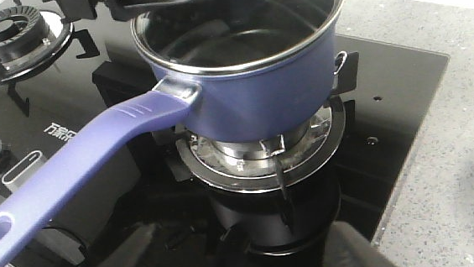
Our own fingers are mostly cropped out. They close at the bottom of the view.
Question: tcp to the pot at x=242, y=65 along the approach axis, how far
In centimetres, please. Return JSON.
Answer: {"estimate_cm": 17.9}

Question: In the wrist view, how should the gripper be shifted to sit in line with the pot at x=242, y=65, in centimetres? Return JSON. Positive means right and down.
Answer: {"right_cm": -0.1, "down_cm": -2.2}

